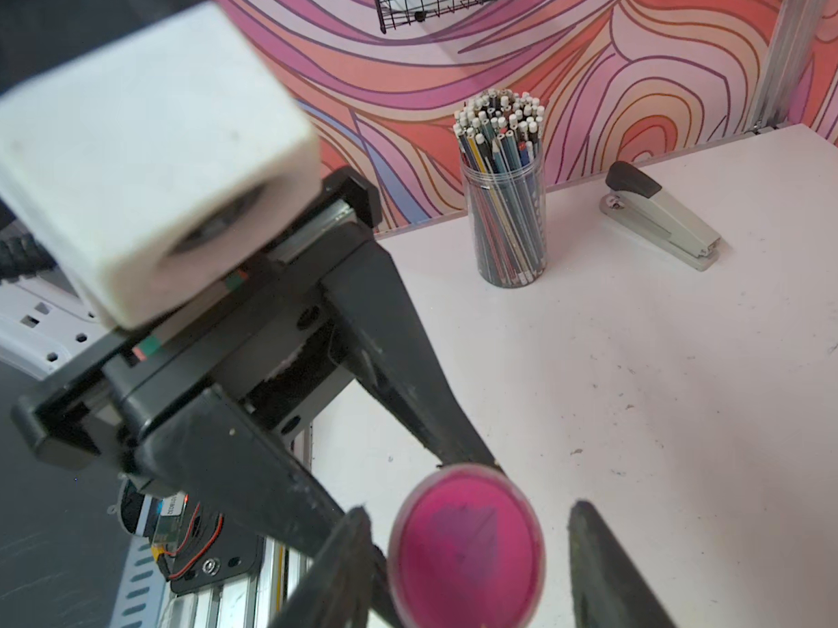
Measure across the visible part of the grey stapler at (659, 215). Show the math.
Real size: about 14.6 cm
Edges: (605, 182), (717, 250)
Apparent size = sqrt((717 - 605)^2 + (250 - 182)^2) = 131 px
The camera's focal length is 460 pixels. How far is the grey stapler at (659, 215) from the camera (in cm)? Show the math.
Distance = focal length * real size / apparent size = 460 * 14.6 / 131 = 51.3 cm
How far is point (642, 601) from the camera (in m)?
0.068
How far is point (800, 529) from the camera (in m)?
0.337
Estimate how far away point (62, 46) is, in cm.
5.4
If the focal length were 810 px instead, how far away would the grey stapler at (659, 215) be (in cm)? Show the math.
Distance = focal length * real size / apparent size = 810 * 14.6 / 131 = 90.3 cm
